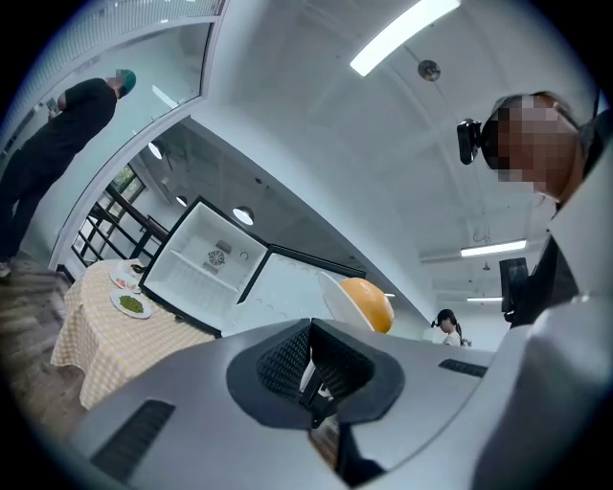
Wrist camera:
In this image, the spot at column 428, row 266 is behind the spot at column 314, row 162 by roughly 1.23 m.
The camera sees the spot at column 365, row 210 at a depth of 2.31 m.
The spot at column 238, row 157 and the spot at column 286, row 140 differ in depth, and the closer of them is the spot at column 238, row 157.
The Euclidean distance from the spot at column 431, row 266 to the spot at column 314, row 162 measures 3.80 m.
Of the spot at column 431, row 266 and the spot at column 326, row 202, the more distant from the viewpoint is the spot at column 431, row 266.
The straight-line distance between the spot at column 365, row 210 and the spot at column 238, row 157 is 2.04 m.
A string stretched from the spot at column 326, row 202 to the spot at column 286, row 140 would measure 1.04 m.
